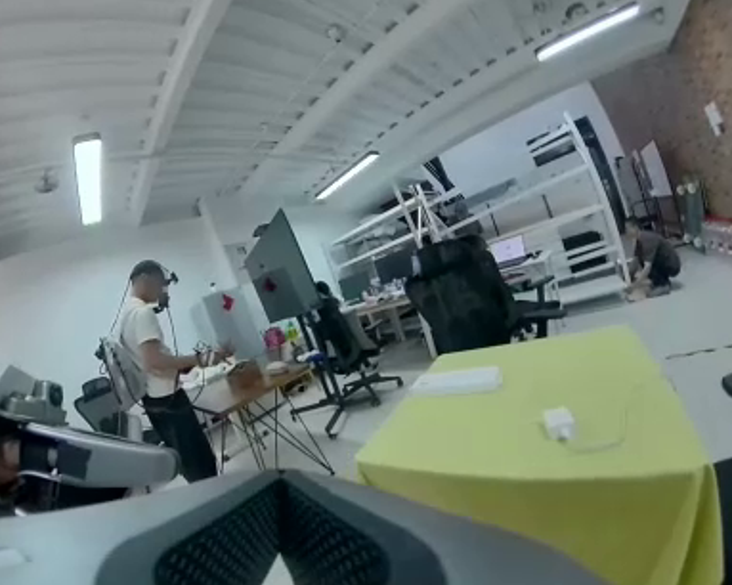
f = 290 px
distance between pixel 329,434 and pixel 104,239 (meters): 3.2
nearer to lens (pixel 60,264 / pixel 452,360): pixel 452,360
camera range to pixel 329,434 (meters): 2.0
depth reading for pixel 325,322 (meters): 2.5
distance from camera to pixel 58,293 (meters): 1.9
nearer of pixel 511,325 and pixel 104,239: pixel 511,325
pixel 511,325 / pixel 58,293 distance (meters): 4.1
